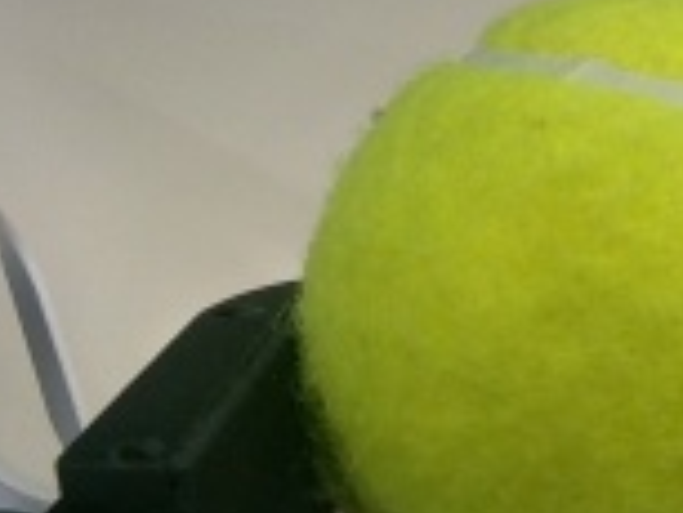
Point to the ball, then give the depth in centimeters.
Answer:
(658, 336), 6.7 centimeters

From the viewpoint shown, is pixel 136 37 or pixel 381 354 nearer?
pixel 381 354

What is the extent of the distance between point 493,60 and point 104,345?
21.1cm

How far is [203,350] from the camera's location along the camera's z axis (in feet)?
0.302

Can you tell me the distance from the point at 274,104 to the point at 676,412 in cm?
25.6

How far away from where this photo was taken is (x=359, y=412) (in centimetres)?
8.3

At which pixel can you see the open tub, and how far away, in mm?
[185, 78], 300 mm

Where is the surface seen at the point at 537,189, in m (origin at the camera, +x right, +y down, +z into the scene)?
(0.015, -0.005, 0.073)

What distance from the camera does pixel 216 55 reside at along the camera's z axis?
30.0cm

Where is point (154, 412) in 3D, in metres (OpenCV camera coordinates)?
(-0.014, 0.012, 0.081)

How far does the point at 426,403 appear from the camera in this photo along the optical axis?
7.7cm

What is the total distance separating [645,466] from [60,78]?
24.3 cm

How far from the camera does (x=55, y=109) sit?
0.940ft

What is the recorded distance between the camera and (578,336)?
7.0 centimetres

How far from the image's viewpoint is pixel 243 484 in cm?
8.1

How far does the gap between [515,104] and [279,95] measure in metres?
0.240

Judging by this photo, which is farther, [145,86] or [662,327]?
[145,86]

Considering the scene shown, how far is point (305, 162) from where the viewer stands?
328 mm

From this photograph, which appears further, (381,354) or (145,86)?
(145,86)
